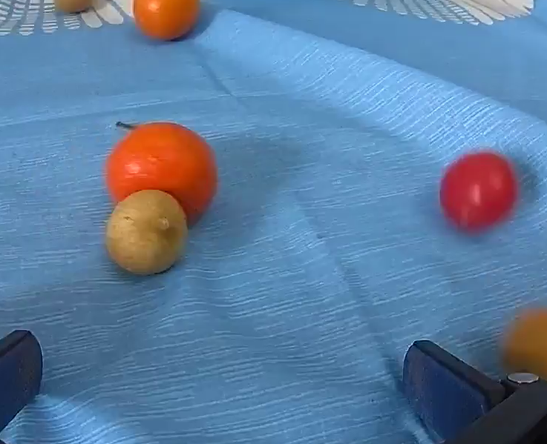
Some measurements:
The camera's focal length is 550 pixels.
[request] Checking: how far is point 405,127 from my camera right now?
A) 0.232 meters
B) 0.151 meters
C) 0.099 meters
D) 0.356 meters
[reply] A
[request] Along the viewing direction, how far away is point 205,412?
A) 0.306 meters
B) 0.126 meters
C) 0.196 meters
D) 0.081 meters
[reply] B
[request] checking depth order, point 300,276 or point 205,403 nearer the camera?
A) point 300,276
B) point 205,403
[reply] B
[request] What's the depth to point 497,315?
A) 0.353 meters
B) 0.161 meters
[reply] B
[request] How far is point 368,347 from me, looking through this camera?
A) 0.641 meters
B) 1.333 meters
C) 0.308 meters
D) 0.148 meters
[reply] D
[request] camera to point 463,305 distance pls
A) 0.082 meters
B) 0.058 meters
C) 0.163 meters
D) 0.116 meters
[reply] C
[request] Between point 405,127 and point 497,315, what's the distance?
A) 0.100 meters
B) 0.071 meters
[reply] A
